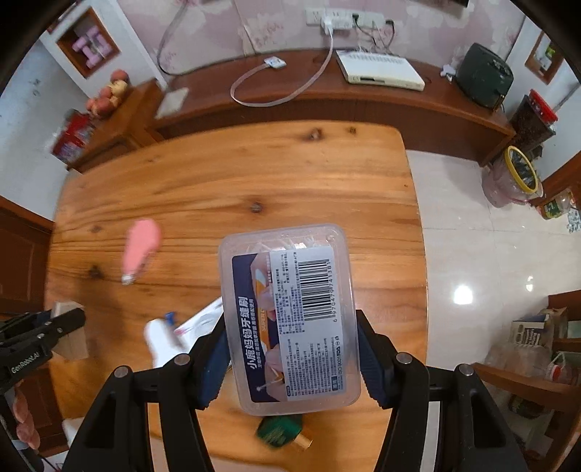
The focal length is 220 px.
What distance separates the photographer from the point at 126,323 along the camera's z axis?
0.669 ft

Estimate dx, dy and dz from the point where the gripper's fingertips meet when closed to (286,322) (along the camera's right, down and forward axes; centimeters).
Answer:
(-0.4, -0.9, -4.0)

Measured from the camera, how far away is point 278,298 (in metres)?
0.090

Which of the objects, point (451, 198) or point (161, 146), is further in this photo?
point (451, 198)

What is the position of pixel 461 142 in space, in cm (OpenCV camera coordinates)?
(81.3, -55.4, 75.5)

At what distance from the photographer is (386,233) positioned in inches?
7.97

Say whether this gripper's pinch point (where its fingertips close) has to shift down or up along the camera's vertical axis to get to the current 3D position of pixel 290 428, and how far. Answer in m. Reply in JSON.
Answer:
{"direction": "down", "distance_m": 0.100}

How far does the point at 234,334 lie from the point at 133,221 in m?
0.242

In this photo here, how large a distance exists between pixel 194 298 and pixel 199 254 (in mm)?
45

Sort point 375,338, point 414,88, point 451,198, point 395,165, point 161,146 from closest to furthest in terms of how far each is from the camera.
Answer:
1. point 375,338
2. point 395,165
3. point 161,146
4. point 414,88
5. point 451,198

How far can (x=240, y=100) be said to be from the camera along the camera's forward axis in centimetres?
62.7

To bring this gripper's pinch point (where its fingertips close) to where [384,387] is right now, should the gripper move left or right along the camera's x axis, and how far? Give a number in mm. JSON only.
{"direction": "right", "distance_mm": 30}

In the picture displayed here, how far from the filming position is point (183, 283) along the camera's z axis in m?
0.208

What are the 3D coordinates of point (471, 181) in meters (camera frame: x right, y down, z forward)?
(0.937, -0.398, 0.860)

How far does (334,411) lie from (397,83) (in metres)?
0.936

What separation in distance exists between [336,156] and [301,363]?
210 millimetres

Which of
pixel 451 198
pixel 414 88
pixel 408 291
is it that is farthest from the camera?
pixel 451 198

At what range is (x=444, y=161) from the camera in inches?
35.19

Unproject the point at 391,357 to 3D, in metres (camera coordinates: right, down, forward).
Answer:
(0.037, 0.039, 0.074)

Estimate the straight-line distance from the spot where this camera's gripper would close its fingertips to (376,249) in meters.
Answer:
0.113

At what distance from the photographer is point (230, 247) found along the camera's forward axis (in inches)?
3.79

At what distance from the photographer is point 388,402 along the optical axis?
0.199 feet

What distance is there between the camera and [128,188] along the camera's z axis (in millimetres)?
245

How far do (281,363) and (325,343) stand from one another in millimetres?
20

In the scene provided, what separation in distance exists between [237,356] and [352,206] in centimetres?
17.4

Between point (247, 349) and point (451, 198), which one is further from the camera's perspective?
point (451, 198)
